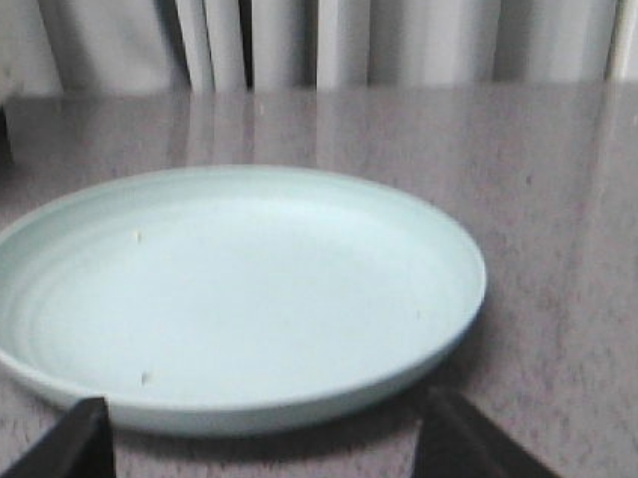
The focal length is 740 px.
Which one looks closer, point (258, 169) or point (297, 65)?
point (258, 169)

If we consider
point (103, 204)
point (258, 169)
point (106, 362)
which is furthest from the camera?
point (258, 169)

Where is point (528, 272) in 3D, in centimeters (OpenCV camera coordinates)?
(9.6, 1.5, 34.6)

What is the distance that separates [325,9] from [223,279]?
1.293 ft

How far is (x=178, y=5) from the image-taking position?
0.633 metres

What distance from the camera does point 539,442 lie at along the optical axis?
240mm

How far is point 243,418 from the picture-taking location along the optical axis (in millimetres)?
215

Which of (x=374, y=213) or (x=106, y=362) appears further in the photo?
(x=374, y=213)

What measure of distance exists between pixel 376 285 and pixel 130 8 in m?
0.442

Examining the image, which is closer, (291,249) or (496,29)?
(291,249)

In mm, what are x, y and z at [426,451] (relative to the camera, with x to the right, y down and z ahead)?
(16, 32, 113)

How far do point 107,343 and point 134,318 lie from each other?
0.019 metres

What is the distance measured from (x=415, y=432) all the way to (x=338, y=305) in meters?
0.078

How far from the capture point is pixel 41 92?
657 mm

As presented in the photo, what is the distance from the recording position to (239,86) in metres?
0.669

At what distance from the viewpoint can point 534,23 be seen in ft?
2.234

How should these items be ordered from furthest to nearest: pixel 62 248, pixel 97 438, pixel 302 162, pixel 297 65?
pixel 297 65 → pixel 302 162 → pixel 62 248 → pixel 97 438

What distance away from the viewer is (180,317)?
0.297m

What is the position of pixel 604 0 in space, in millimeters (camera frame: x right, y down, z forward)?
(246, -206, 664)

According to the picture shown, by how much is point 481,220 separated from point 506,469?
0.320m

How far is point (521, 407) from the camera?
256 millimetres

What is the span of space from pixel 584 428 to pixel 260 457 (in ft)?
0.348

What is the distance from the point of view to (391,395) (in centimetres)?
25.9
